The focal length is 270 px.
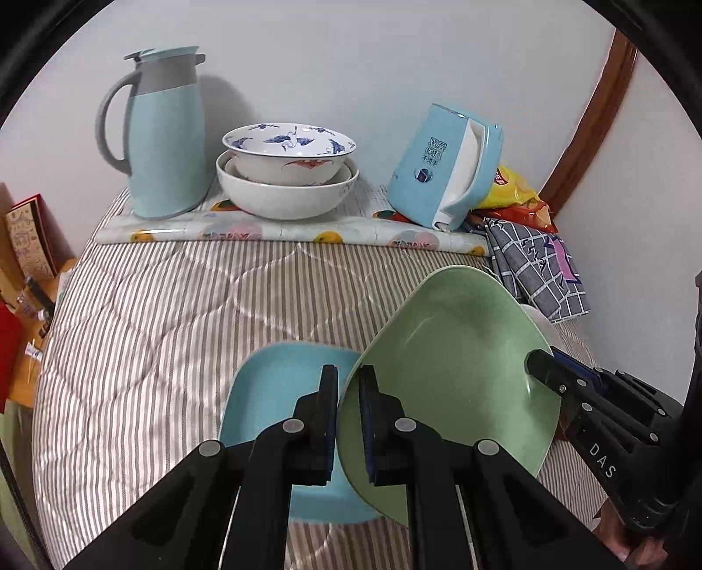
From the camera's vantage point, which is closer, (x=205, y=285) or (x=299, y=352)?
(x=299, y=352)

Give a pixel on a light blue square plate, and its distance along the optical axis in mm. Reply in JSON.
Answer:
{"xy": [281, 395], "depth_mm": 216}

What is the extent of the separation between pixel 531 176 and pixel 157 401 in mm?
843

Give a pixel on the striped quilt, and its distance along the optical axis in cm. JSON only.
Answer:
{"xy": [145, 316], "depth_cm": 22.7}

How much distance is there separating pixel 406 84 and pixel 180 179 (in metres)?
0.388

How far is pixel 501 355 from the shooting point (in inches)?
5.99

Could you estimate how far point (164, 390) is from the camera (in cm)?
19.3

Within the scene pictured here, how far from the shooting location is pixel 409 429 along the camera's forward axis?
0.074 meters

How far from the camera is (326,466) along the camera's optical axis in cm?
6.6

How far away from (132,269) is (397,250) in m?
0.357

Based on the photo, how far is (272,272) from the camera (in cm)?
29.8

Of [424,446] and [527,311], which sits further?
[527,311]

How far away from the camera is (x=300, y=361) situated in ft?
0.740

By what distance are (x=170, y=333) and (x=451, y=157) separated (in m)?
0.416

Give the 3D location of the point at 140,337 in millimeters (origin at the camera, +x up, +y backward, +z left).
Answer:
(-33, -213, 207)

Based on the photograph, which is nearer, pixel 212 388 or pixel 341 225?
pixel 212 388

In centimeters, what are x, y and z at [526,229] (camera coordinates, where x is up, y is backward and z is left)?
(13.5, -39.2, -32.2)

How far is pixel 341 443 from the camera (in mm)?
100

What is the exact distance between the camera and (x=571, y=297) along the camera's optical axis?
40.4 centimetres
